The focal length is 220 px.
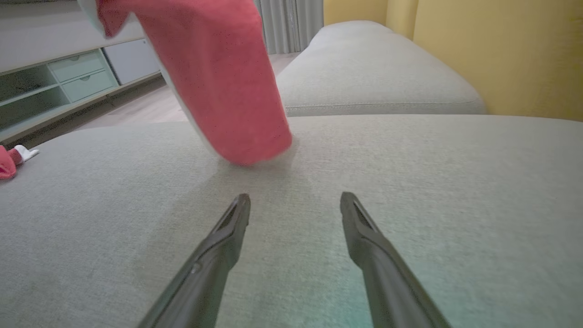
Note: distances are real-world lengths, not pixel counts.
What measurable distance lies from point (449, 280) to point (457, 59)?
2.650 ft

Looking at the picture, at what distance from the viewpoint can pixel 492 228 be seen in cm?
15.2

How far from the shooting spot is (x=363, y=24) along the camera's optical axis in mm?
1676

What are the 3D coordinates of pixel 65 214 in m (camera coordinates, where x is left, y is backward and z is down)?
(0.230, -0.219, 0.033)

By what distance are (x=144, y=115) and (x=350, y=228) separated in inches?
80.42

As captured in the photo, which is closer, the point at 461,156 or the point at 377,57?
the point at 461,156

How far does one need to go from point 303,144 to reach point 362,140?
70 mm

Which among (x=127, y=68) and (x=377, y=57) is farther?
(x=127, y=68)

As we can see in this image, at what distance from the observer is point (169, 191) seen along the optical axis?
0.22 meters

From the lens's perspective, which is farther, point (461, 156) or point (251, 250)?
point (461, 156)

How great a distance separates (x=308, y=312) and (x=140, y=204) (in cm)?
18.5

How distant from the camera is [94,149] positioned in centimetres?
34.9

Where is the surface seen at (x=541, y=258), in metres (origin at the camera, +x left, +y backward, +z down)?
(-0.156, -0.132, 0.048)

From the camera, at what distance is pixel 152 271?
15.6cm

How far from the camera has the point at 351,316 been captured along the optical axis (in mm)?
122

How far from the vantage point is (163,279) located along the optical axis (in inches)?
5.96

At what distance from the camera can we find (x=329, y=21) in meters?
2.37
